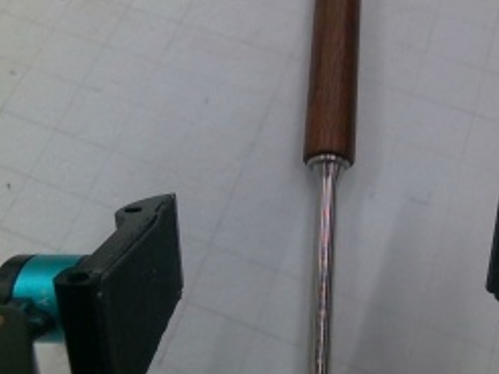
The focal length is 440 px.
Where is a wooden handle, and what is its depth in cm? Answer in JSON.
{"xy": [330, 126], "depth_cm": 14.5}
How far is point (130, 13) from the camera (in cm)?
17.7
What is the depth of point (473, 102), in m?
0.163
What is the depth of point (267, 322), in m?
0.138
